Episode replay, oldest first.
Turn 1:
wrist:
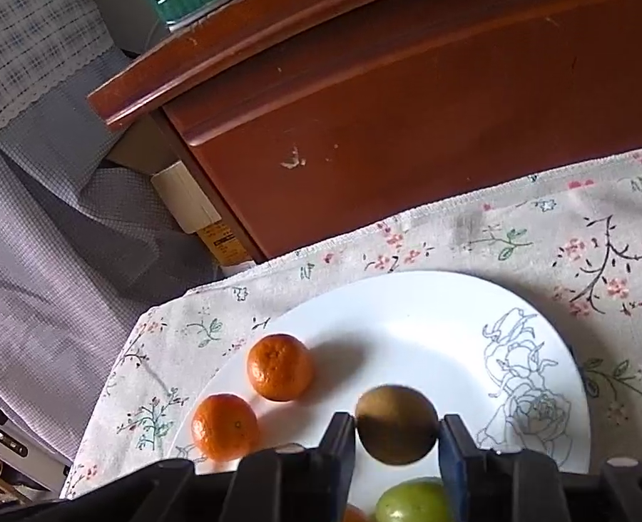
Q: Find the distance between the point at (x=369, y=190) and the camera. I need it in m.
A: Roughly 0.31 m from the viewpoint.
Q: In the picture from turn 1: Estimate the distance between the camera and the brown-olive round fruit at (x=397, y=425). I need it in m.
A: Looks like 0.13 m.
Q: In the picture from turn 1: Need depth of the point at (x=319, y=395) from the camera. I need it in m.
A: That's 0.26 m.
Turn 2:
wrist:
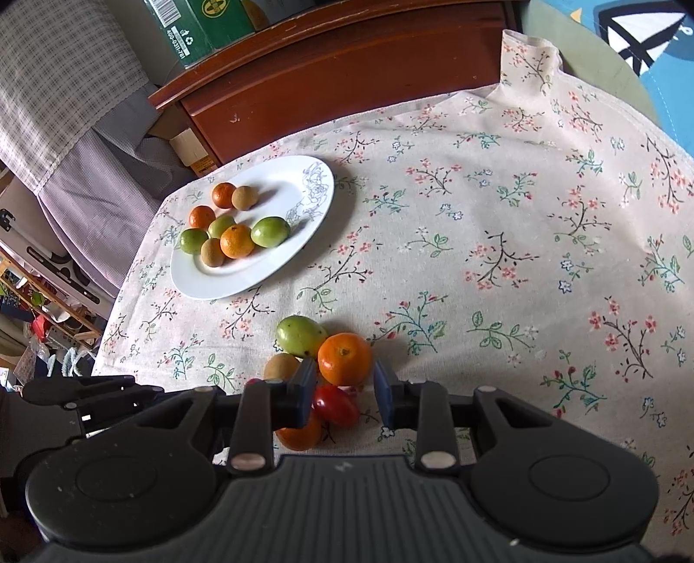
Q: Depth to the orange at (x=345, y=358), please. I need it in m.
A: The depth is 0.19 m.
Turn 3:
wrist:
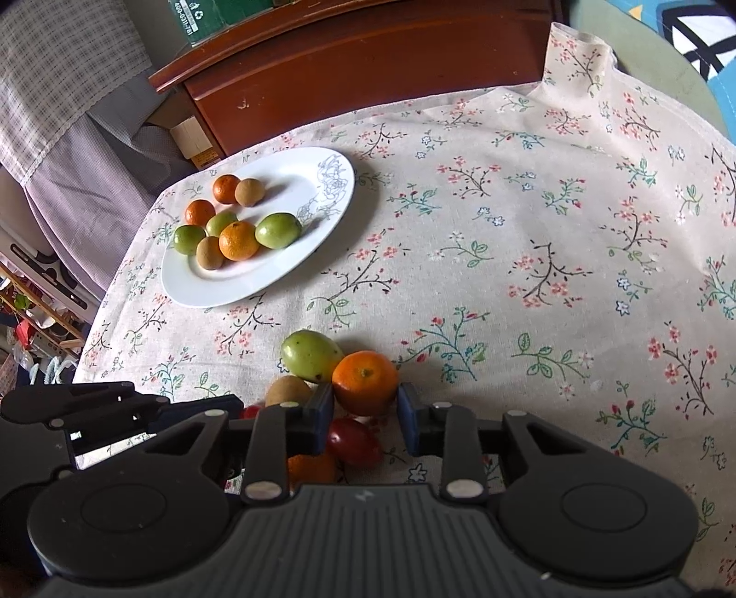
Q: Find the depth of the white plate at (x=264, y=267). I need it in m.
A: Maybe 0.26 m.
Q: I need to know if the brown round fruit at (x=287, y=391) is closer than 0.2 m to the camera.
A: yes
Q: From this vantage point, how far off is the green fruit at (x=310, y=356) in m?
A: The camera is 0.18 m from the green fruit at (x=310, y=356).
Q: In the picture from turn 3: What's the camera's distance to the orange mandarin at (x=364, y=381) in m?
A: About 0.14 m.
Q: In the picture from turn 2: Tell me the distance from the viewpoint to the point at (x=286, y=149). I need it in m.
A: Around 0.40 m.
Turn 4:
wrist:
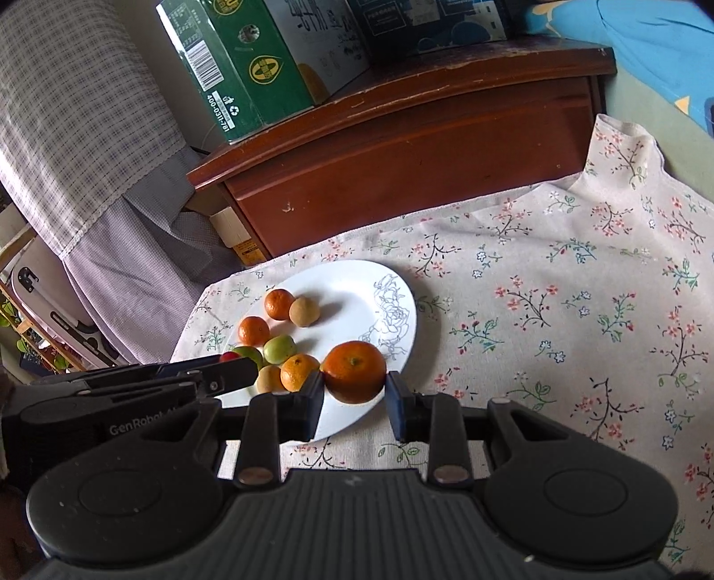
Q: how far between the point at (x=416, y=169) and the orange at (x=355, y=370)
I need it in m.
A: Roughly 0.27 m.
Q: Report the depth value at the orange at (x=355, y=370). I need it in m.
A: The orange at (x=355, y=370) sits about 0.14 m away.
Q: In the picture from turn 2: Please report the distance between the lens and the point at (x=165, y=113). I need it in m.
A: It's roughly 0.57 m from the lens.
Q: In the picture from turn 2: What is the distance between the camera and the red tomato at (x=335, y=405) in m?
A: It's roughly 0.18 m from the lens.
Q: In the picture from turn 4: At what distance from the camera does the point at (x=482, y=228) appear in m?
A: 0.33 m.
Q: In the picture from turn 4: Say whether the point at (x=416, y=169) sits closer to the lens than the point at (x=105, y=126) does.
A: yes
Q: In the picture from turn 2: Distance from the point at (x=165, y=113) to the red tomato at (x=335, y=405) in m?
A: Best guess: 0.73 m.
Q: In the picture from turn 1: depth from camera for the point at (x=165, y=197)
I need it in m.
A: Somewhere near 0.52 m.
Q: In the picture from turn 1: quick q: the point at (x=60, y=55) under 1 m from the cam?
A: yes
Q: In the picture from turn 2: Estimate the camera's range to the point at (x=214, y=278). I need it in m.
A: Approximately 0.30 m.
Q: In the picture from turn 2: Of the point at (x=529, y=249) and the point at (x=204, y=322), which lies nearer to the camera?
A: The point at (x=529, y=249), it seems.
